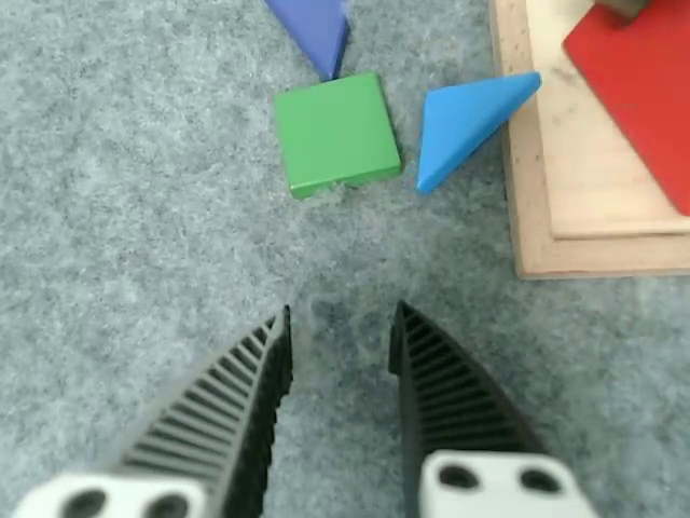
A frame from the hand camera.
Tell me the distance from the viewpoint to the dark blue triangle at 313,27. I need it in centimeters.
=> About 16.5 cm.
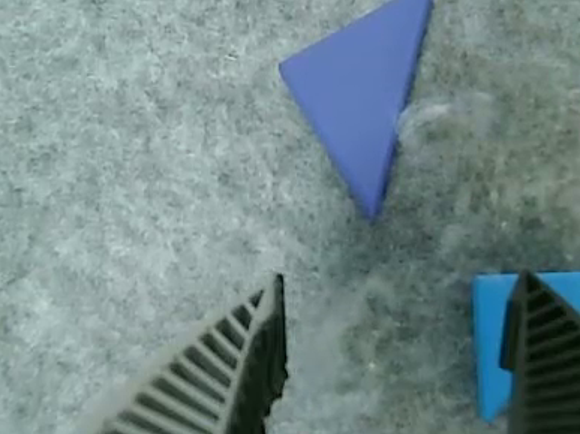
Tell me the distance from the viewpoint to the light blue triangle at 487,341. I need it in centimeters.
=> About 15.8 cm.
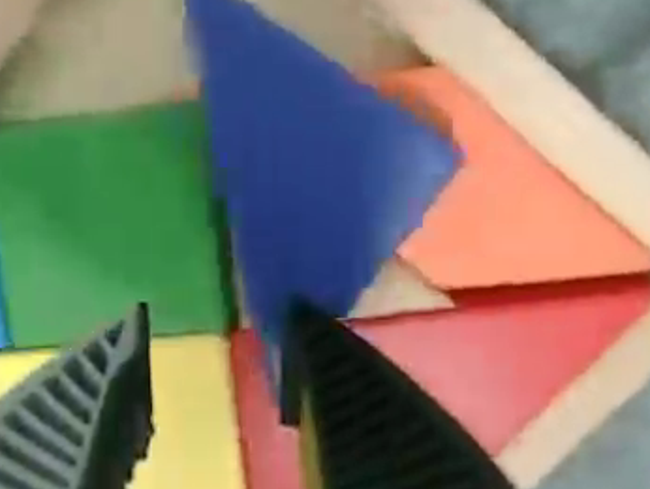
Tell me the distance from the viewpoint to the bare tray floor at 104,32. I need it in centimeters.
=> About 12.5 cm.
